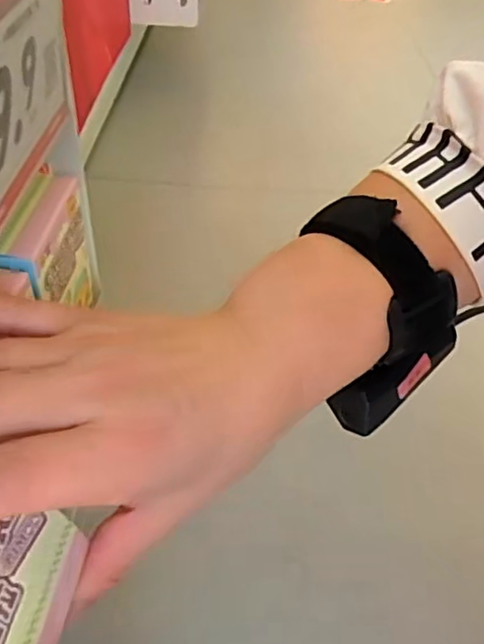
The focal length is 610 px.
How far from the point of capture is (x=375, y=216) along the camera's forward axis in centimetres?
23.6

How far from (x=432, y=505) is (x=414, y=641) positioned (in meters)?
0.095

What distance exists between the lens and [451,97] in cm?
24.6

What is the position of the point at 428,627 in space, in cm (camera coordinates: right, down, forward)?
(12.1, 19.8, 40.9)

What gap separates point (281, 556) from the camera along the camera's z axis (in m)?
0.439

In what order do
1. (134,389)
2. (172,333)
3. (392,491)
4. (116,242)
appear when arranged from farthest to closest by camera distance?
(116,242) → (392,491) → (172,333) → (134,389)

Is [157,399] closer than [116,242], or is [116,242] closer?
[157,399]

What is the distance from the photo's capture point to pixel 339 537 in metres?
0.449

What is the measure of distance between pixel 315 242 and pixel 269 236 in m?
0.526

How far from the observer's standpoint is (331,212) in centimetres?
25.4

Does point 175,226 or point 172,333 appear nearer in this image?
point 172,333

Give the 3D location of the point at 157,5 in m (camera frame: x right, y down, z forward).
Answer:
(-0.120, -0.451, 0.838)

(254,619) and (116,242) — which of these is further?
(116,242)

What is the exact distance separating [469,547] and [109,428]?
0.357 metres

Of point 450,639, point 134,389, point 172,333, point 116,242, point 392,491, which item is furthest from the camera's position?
point 116,242

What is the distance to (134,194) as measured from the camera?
0.764 metres

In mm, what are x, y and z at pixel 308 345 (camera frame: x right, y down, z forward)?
(24, 8, 224)

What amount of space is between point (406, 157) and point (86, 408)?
0.168 metres

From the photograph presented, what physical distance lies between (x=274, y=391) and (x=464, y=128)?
13.2cm

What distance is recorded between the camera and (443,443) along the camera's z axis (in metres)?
0.486

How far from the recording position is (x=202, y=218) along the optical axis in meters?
0.767

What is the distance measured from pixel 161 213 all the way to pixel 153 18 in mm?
321

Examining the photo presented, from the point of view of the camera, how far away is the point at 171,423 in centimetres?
19.3
